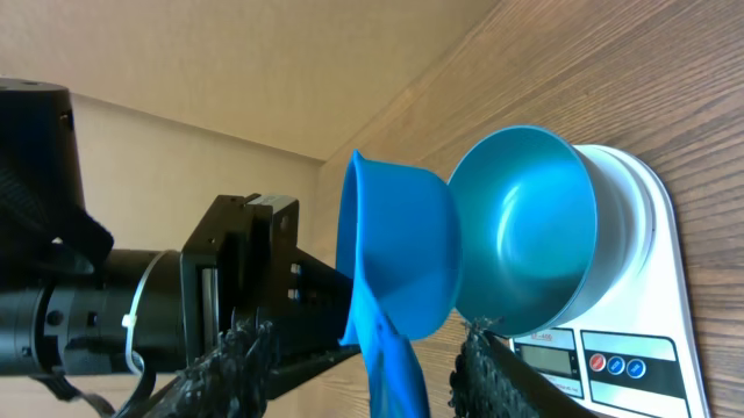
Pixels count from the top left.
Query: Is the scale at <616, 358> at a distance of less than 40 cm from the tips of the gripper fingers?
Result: yes
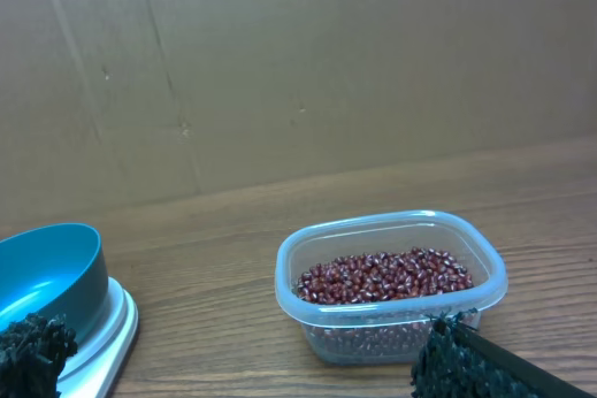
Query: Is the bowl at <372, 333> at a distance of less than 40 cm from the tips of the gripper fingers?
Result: yes
